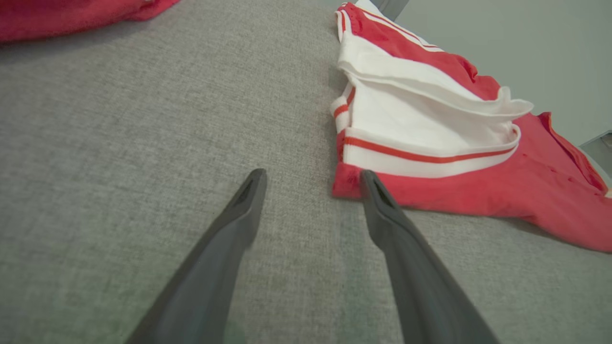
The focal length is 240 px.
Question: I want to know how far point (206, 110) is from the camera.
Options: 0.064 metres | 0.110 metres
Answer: 0.110 metres

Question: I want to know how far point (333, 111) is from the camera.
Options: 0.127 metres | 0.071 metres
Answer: 0.127 metres

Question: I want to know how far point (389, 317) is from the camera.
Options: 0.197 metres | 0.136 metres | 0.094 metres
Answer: 0.094 metres

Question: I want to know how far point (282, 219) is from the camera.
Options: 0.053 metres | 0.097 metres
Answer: 0.097 metres

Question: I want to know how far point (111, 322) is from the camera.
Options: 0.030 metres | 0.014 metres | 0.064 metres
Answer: 0.064 metres

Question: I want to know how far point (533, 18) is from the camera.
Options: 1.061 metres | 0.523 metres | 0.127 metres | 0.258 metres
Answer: 0.523 metres

